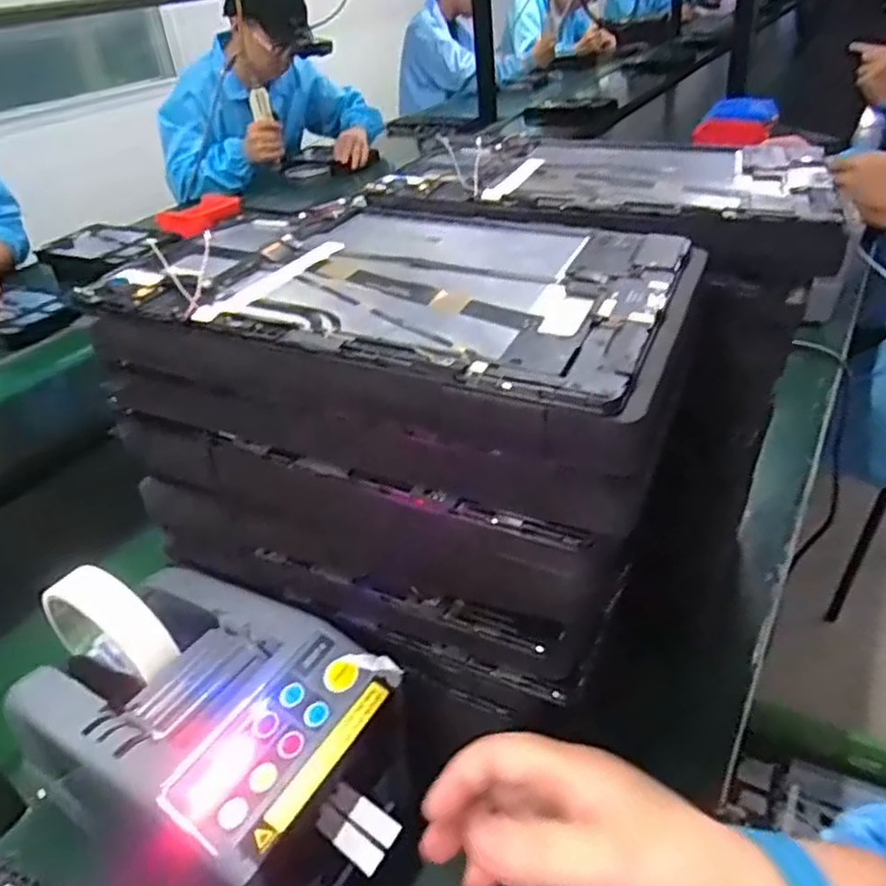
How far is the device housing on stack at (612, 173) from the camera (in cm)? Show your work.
Opposite edges: (365, 188), (847, 204)
True size ~ 29.0 cm
Size in pixels = sqrt((847 - 365)**2 + (204 - 188)**2) = 482 px
Focal length ~ 700 px
Distance from the camera = focal length * true size / size in pixels = 700 * 29.0 / 482 = 42.1 cm
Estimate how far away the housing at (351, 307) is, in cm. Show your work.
Opposite edges: (77, 291), (652, 400)
True size ~ 26.4 cm
Size in pixels = sqrt((652 - 77)**2 + (400 - 291)**2) = 585 px
Distance from the camera = focal length * true size / size in pixels = 700 * 26.4 / 585 = 31.6 cm
